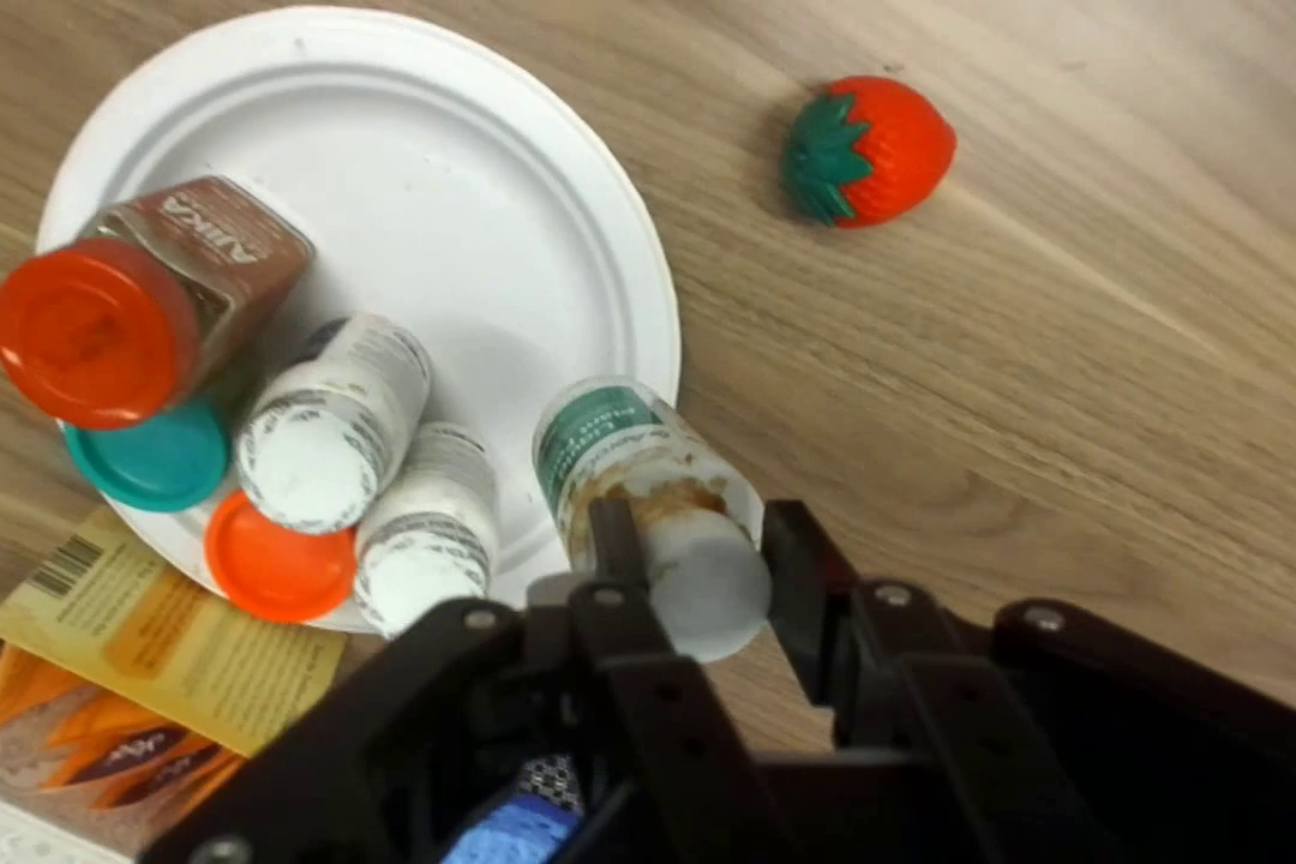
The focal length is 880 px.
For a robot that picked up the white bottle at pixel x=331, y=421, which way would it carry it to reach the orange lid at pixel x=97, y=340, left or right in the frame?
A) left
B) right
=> A
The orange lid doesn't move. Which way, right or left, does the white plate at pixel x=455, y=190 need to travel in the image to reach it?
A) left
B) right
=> A
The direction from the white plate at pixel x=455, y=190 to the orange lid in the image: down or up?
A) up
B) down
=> B
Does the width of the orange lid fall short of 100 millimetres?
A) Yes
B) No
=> A
